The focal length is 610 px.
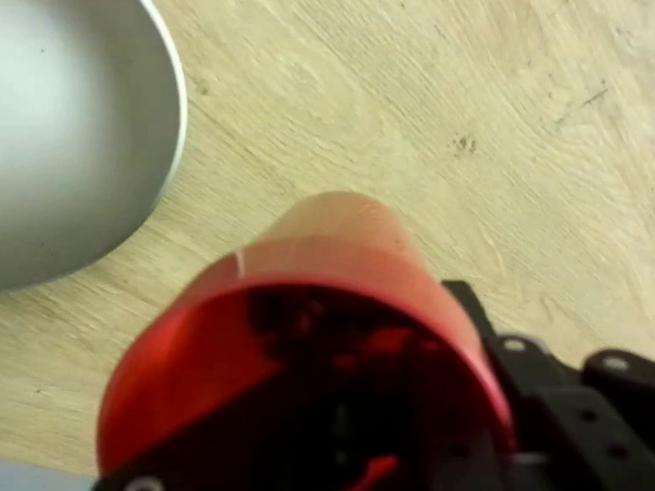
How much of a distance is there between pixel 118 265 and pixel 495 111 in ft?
0.827

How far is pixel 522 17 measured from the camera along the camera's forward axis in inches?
14.37

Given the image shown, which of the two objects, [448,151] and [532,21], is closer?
[532,21]

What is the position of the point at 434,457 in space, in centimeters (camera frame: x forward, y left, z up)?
(8.5, -1.5, -3.0)

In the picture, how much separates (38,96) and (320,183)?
0.534ft

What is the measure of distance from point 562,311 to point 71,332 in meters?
0.433

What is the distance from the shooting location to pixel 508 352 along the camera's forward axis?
123 mm

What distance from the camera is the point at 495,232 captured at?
469 millimetres

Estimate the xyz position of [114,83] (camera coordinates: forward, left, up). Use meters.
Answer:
(0.266, 0.093, 0.070)

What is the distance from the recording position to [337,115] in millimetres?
350

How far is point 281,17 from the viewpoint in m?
0.304

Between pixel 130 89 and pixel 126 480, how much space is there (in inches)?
8.15

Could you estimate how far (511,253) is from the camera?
1.621 ft

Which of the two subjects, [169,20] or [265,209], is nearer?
[169,20]

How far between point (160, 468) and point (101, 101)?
22.0cm

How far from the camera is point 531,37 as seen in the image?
14.84 inches

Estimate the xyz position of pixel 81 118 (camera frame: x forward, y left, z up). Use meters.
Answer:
(0.276, 0.111, 0.057)

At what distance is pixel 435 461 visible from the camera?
0.084 metres

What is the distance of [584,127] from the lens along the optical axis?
0.446m

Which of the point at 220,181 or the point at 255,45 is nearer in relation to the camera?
the point at 255,45

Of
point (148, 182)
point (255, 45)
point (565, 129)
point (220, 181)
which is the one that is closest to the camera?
point (148, 182)

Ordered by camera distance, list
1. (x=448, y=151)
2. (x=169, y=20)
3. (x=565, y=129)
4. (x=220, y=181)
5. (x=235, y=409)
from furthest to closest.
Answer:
(x=565, y=129) → (x=448, y=151) → (x=220, y=181) → (x=169, y=20) → (x=235, y=409)

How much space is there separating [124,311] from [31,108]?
13.6 cm
